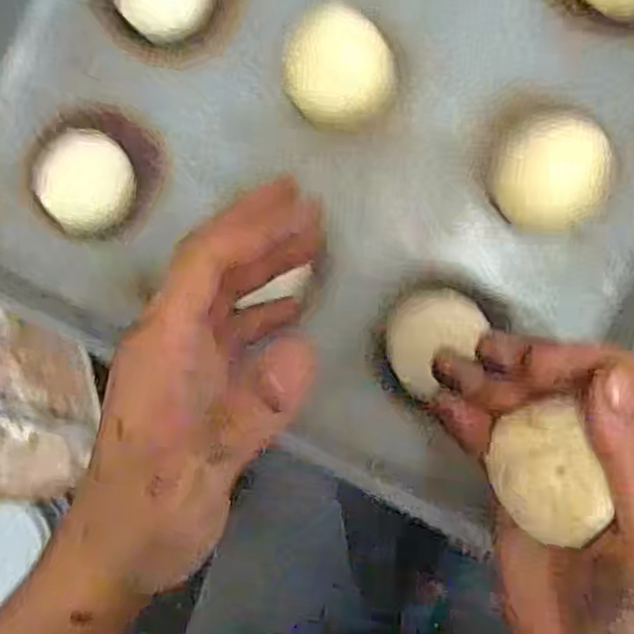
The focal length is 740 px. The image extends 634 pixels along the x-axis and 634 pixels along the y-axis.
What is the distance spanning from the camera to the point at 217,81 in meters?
0.46

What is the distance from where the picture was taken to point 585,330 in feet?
1.40

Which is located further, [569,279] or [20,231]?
[20,231]

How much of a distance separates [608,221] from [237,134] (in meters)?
0.23

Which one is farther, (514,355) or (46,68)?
(46,68)

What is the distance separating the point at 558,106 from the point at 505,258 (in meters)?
0.09

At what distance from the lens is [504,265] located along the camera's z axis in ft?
1.41

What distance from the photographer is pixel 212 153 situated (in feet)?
1.50

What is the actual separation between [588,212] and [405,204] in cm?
10.4

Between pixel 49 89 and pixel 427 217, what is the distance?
0.24m

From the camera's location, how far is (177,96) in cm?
45.7

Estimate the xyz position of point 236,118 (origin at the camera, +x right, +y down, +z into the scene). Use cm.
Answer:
(-5.0, -12.5, 45.9)

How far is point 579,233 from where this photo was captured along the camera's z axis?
42.2cm

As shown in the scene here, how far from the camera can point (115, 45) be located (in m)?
0.45

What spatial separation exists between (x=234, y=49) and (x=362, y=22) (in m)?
0.09

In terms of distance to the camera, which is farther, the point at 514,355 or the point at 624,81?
the point at 624,81

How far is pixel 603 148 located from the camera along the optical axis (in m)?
0.41

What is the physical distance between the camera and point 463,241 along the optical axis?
43.3 centimetres

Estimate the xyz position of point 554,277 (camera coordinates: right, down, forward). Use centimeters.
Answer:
(13.7, -2.3, 42.7)

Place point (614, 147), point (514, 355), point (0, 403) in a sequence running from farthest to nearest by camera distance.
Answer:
point (0, 403) → point (614, 147) → point (514, 355)

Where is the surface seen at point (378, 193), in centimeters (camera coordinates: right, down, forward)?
(3.7, -7.5, 44.6)

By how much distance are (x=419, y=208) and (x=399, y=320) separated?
69 mm

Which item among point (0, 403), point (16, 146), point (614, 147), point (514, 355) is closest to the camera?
point (514, 355)
